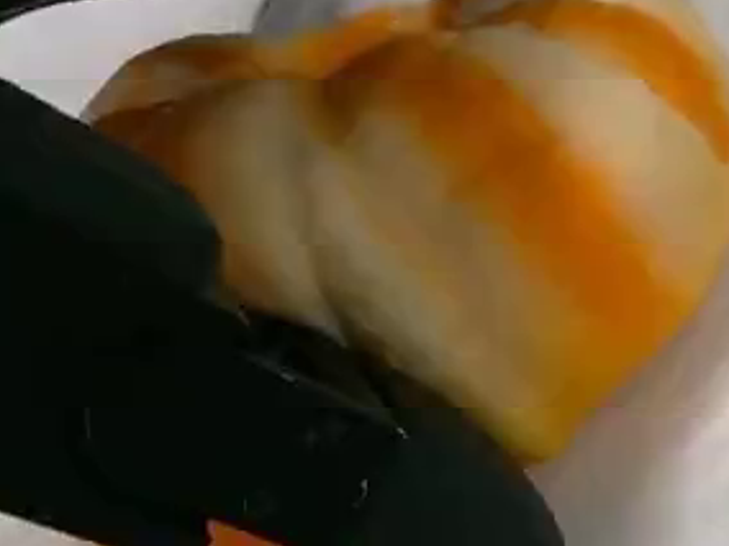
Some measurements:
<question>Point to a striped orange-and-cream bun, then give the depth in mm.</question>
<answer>460,188, 116 millimetres</answer>
